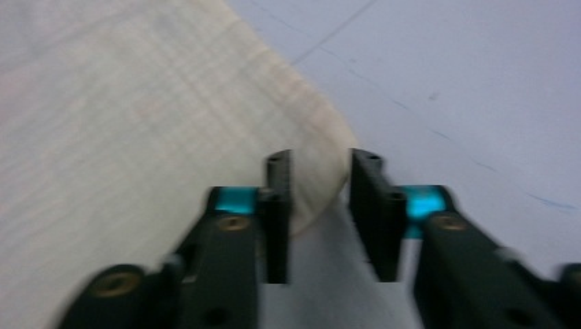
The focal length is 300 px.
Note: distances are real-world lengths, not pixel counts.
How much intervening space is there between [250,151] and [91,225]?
0.067 m

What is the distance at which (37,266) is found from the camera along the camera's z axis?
10.9 cm

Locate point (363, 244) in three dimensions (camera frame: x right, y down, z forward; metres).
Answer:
(0.020, 0.022, 0.083)

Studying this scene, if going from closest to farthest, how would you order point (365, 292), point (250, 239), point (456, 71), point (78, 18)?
point (250, 239) < point (365, 292) < point (456, 71) < point (78, 18)

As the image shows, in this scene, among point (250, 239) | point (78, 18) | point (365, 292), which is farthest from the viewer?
point (78, 18)

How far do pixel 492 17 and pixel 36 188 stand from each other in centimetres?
21.4

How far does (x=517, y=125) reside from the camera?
0.117m

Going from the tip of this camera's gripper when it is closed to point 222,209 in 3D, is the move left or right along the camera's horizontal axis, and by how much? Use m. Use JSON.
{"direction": "left", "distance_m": 0.026}

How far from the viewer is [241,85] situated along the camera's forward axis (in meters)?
0.133

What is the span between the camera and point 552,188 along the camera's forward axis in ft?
0.349

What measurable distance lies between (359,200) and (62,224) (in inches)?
4.44

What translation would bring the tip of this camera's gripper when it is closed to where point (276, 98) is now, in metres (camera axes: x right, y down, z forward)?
(-0.015, -0.035, 0.017)

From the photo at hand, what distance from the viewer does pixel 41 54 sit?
151 mm

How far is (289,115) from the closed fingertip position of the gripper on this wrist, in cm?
3.1

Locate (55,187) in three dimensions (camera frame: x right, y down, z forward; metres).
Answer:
(-0.096, 0.009, 0.121)

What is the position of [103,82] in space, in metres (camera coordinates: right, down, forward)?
(-0.088, -0.038, 0.140)

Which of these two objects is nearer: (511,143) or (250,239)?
(250,239)

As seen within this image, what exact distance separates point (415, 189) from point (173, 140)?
0.317 ft

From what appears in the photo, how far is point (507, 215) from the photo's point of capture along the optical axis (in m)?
0.104

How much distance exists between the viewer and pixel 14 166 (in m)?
0.126

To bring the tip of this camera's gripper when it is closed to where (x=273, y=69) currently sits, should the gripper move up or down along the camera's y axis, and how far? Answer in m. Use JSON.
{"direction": "up", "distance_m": 0.050}

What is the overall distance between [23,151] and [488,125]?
195mm

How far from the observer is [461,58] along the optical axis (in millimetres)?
130

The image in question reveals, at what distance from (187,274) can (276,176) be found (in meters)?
0.034

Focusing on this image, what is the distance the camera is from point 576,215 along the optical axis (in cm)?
10.2

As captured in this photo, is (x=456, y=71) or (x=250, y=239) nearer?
(x=250, y=239)

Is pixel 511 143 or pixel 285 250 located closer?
pixel 285 250
